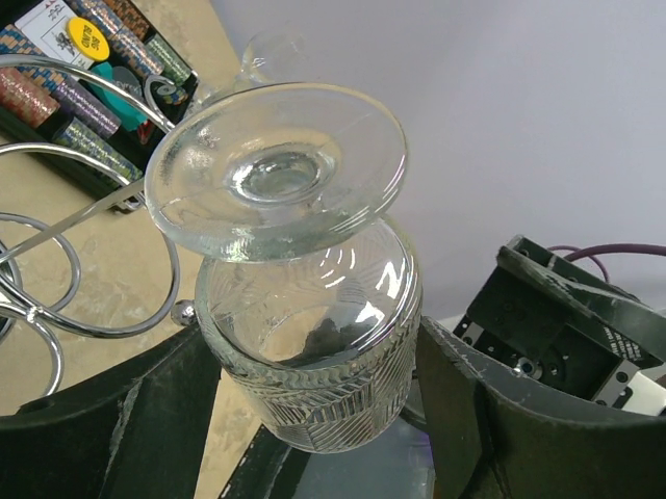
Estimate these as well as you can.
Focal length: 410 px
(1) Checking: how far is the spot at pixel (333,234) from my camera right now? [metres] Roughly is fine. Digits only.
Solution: 0.08
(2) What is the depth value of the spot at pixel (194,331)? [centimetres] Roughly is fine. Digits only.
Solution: 12
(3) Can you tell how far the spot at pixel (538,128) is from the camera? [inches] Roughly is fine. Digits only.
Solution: 30
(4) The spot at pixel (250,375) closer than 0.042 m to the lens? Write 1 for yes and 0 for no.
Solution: 0
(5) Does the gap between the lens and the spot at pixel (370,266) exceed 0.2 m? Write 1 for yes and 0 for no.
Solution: 0
